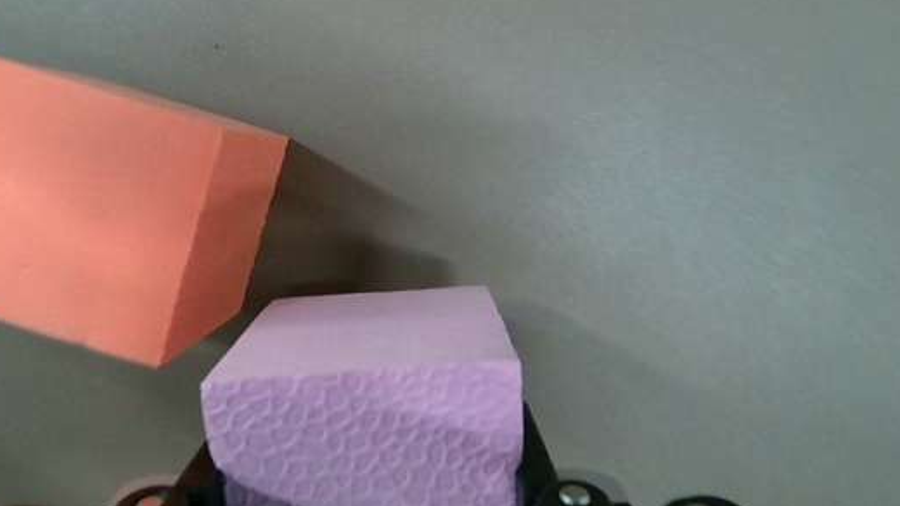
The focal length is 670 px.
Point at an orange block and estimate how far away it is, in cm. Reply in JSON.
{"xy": [102, 215], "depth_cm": 15.3}
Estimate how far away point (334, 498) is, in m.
0.13
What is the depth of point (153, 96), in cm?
21.4
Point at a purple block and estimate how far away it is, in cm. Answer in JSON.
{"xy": [364, 411], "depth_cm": 13.2}
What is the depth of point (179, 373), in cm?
21.7
